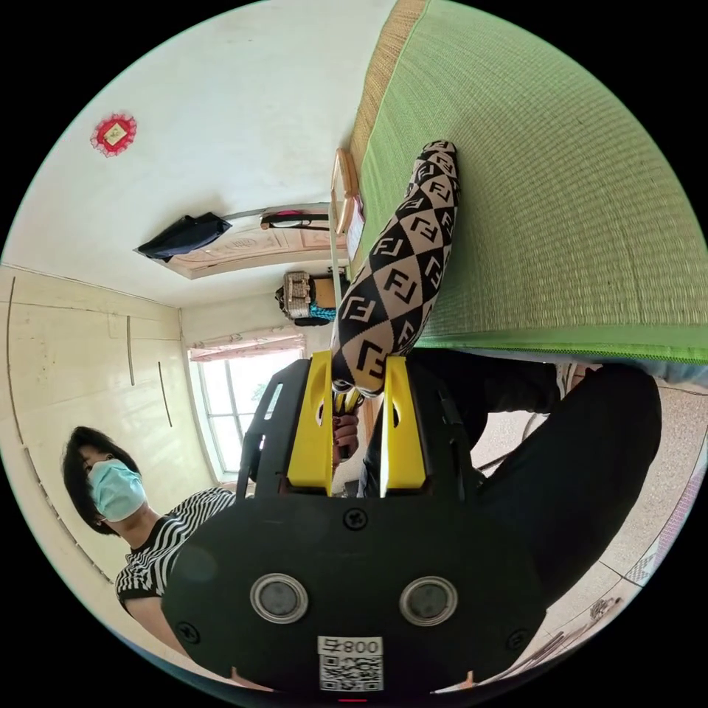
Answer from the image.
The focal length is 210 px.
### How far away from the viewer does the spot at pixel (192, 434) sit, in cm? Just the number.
306.2

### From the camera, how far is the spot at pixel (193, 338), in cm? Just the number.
304.3

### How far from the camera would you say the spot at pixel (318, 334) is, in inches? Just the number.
129.6

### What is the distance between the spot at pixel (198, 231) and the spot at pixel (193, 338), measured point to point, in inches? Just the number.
107.9

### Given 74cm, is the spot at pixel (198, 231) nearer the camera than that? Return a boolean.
False

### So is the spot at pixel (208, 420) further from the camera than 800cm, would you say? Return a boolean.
False

